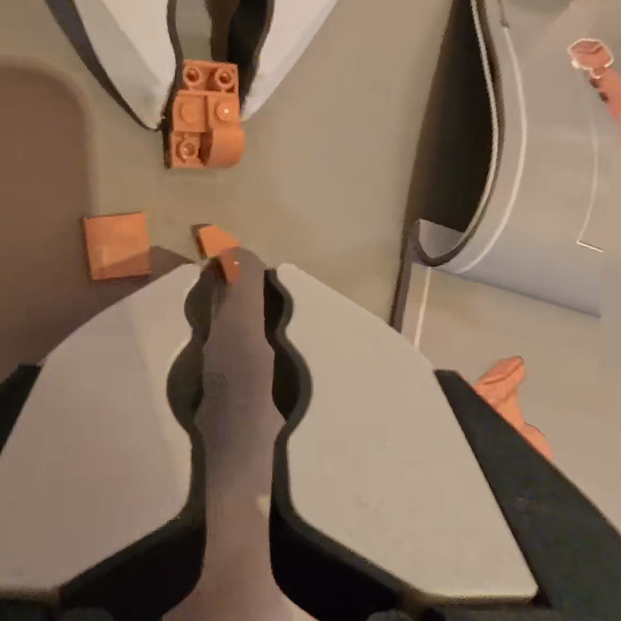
Is it the case that the spot at pixel [174, 164] is closer to the camera than the spot at pixel [532, 507]? Answer yes or no.
Answer: no
please estimate depth for the spot at pixel [142, 505]
Answer: 2.8 inches from the camera.
Let me know the depth of the spot at pixel [67, 144].
Answer: About 5.6 inches.
Estimate the camera's range to the spot at pixel [381, 507].
Answer: The spot at pixel [381, 507] sits about 2.9 inches away.
What depth would a depth sensor at the camera report for the spot at pixel [405, 179]?
Answer: Roughly 7.3 inches.
how about the spot at pixel [578, 426], is it farther than 10 inches from the camera
Answer yes or no.
Answer: no
